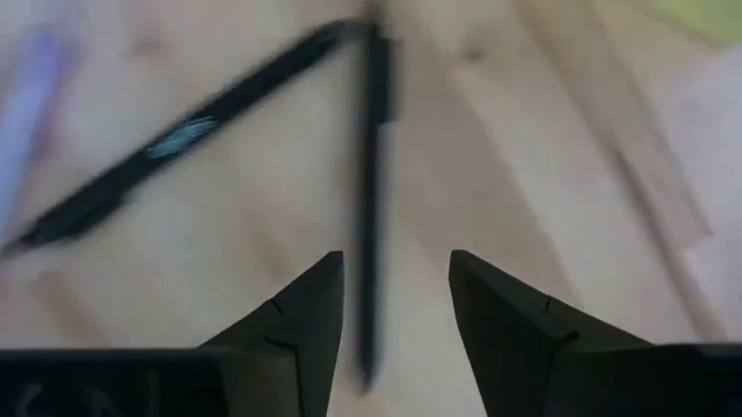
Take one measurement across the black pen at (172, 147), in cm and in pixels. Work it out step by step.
Real size ≈ 14.9 cm
Edge pixels: (27, 249), (353, 21)
Size in the image = √((353 - 27)² + (249 - 21)²) = 398 px
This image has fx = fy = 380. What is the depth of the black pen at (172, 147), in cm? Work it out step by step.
Depth = focal length × real size / size in the image = 380 × 14.9 / 398 = 14.2 cm
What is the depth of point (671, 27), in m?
0.142
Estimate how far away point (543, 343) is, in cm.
6.3
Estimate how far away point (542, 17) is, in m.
0.140
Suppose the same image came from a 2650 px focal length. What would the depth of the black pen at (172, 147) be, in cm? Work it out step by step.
Depth = focal length × real size / size in the image = 2650 × 14.9 / 398 = 99.2 cm
